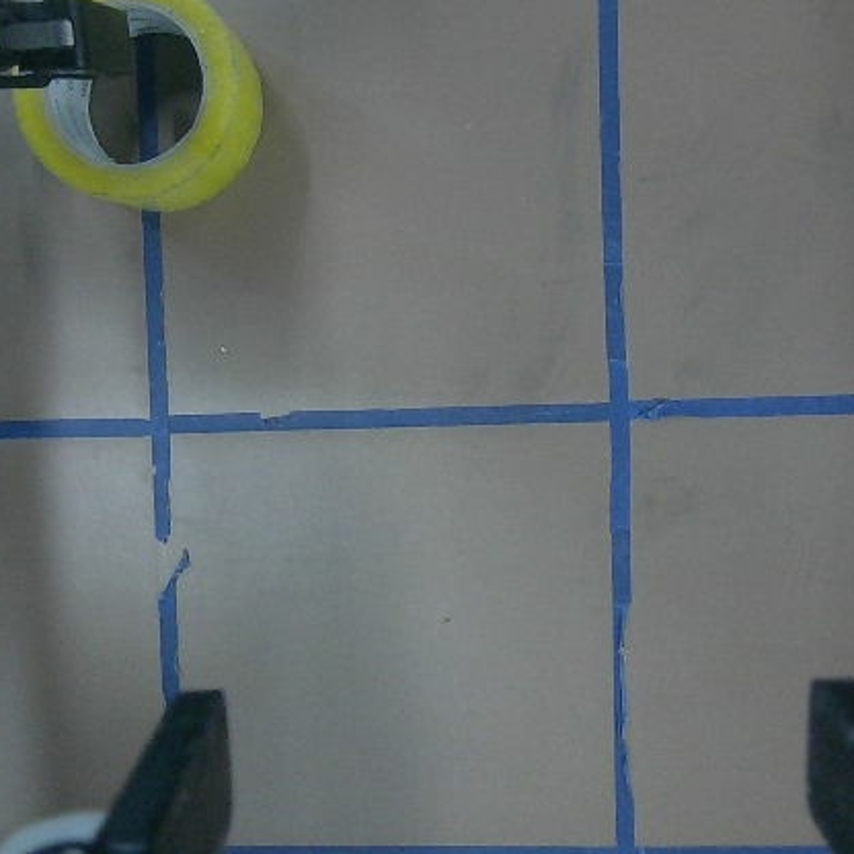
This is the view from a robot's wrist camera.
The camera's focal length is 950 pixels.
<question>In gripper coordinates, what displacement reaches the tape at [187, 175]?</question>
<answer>left: 135 mm, then up: 117 mm, then forward: 306 mm</answer>
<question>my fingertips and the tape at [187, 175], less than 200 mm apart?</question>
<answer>no</answer>
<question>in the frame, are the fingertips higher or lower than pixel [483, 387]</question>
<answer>lower</answer>
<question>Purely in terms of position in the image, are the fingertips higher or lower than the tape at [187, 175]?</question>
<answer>lower</answer>
